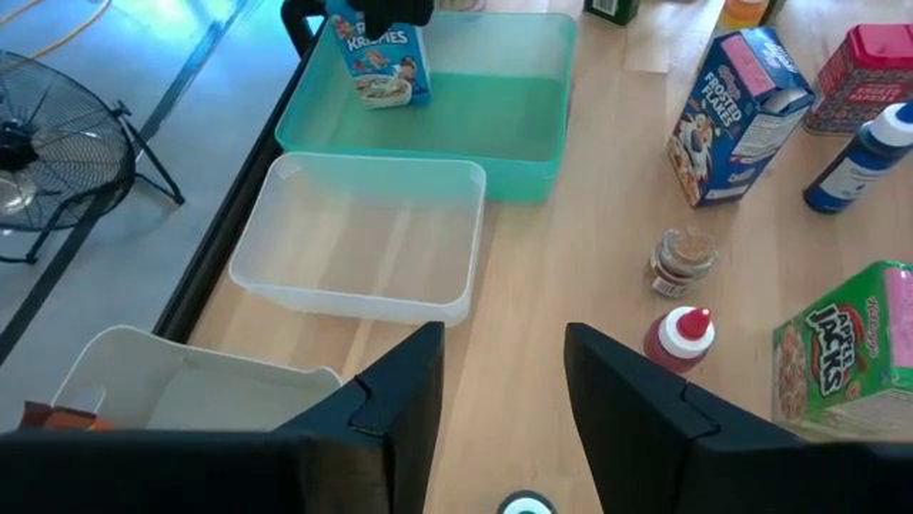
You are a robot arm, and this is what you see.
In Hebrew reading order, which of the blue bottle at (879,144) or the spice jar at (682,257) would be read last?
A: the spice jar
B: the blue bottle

A

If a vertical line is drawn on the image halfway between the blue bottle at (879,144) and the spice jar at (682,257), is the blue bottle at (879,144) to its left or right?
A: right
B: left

A

